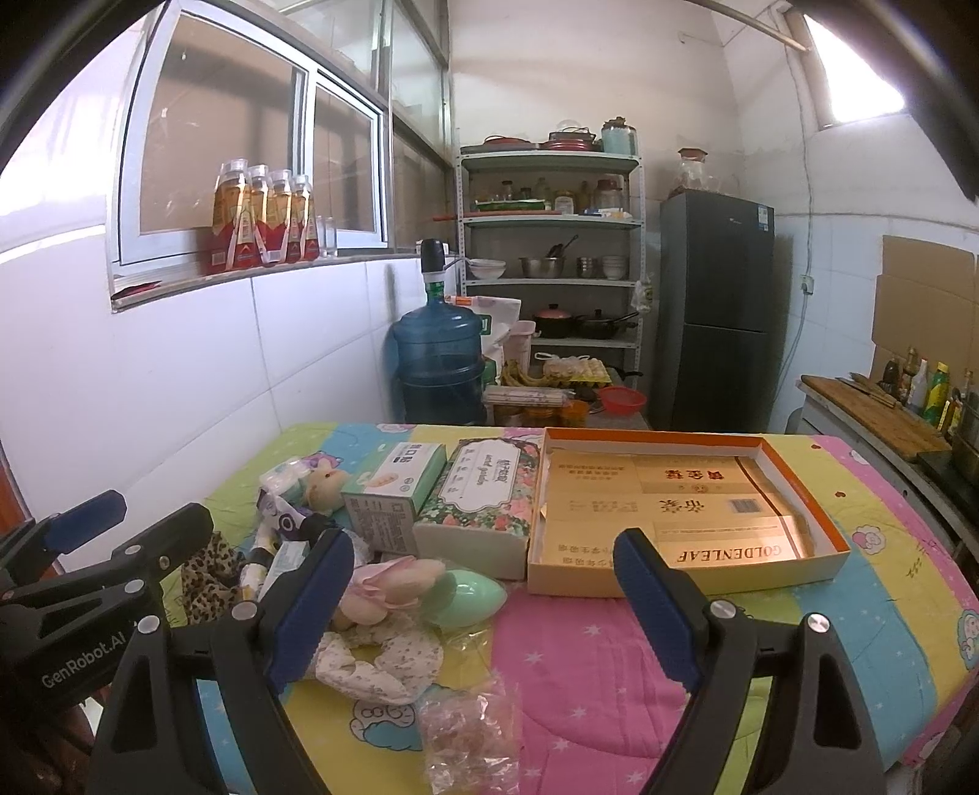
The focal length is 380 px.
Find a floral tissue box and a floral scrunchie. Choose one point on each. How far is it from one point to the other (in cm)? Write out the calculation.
Floral tissue box: at (482, 495), depth ≈ 29.1 cm
Floral scrunchie: at (379, 662), depth ≈ 19.9 cm
Gap across the image ≈ 11.7 cm
Depth gap = 29.1 - 19.9 = 9.2 cm
Total distance = sqrt(gap across the image^2 + depth gap^2) = sqrt(11.7^2 + 9.2^2) = 14.9 cm
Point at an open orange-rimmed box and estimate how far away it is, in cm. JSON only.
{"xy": [678, 507], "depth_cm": 33.6}
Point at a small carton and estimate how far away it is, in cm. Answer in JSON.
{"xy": [394, 488], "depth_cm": 29.0}
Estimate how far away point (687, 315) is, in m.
1.69
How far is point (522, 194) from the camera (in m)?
1.95
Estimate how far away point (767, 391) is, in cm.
179.3
